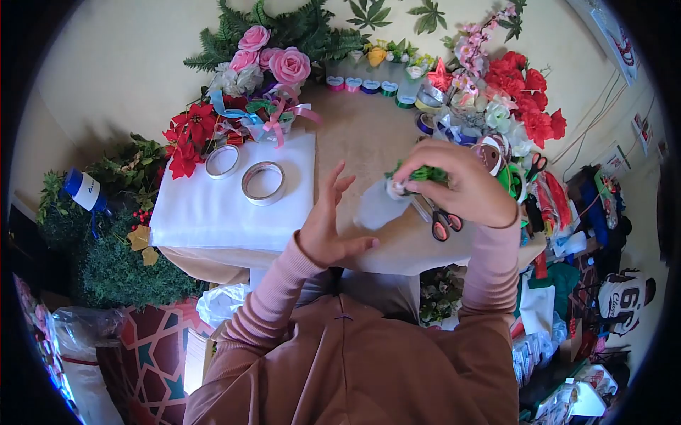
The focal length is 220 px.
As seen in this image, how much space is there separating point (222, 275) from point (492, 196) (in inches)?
28.47

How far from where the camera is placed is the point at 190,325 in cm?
72.8

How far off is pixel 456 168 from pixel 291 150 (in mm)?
350

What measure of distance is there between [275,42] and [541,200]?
1124 mm

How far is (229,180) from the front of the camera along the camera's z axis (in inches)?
15.71

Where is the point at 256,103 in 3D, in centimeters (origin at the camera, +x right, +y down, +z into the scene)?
(-17.7, -22.3, 38.6)

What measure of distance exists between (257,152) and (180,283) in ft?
2.137

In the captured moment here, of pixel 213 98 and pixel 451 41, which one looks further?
pixel 451 41

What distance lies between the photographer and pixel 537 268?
0.622m

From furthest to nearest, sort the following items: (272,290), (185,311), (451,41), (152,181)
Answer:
(185,311) > (152,181) > (451,41) > (272,290)

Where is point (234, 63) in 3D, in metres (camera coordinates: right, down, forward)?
(-0.256, -0.352, 0.382)

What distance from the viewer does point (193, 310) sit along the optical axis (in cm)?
75.3

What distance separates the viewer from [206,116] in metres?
0.369

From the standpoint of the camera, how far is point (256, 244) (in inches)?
14.09

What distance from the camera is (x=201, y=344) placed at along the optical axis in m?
0.539

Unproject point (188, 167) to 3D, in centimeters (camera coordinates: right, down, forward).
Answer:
(-34.3, -10.0, 39.0)

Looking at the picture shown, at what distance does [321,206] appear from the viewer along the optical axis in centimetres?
27.1

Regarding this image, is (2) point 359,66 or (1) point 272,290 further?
(2) point 359,66

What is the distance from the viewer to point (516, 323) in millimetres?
836

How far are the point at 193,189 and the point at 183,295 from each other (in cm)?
62.8

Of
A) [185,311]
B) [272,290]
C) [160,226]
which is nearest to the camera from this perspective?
[272,290]

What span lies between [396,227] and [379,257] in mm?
65

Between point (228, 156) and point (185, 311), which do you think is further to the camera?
point (185, 311)
